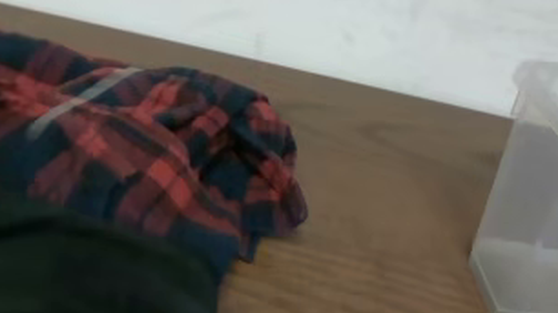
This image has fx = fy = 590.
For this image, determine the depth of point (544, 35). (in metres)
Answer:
Maybe 0.574 metres.
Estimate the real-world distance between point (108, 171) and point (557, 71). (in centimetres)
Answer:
The distance is about 26.5 centimetres.
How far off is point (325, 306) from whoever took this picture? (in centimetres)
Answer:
About 33.5 centimetres from the camera.
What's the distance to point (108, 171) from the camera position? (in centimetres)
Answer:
30.2 centimetres from the camera.
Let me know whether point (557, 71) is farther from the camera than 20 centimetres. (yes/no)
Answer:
yes
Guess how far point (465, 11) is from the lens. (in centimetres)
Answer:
Its depth is about 56.9 centimetres.
